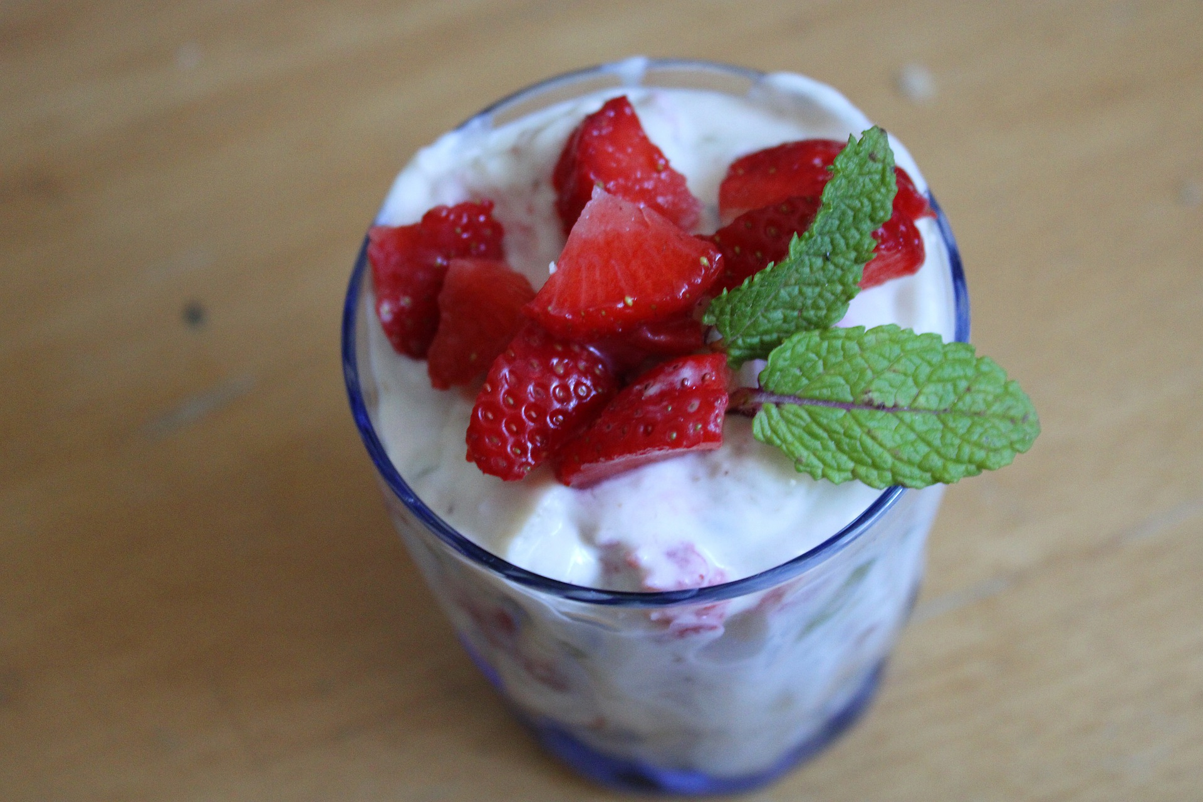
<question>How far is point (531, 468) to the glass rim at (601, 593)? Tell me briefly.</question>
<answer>Close to 1.8 centimetres.</answer>
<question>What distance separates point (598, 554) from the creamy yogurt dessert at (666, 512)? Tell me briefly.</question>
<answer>roughly 1.0 centimetres</answer>
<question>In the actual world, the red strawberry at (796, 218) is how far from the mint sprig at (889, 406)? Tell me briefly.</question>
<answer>2.6 centimetres</answer>
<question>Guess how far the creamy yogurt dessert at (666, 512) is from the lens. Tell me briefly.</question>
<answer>Somewhere near 20.7 centimetres.</answer>
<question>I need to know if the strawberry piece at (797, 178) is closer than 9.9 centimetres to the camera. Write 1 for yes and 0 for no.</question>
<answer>0</answer>
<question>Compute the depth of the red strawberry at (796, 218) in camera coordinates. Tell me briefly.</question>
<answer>Its depth is about 20.9 centimetres.</answer>
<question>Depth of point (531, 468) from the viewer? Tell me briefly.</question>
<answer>I'd say 20.8 centimetres.</answer>
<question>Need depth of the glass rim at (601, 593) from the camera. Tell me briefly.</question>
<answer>Maybe 20.0 centimetres.</answer>
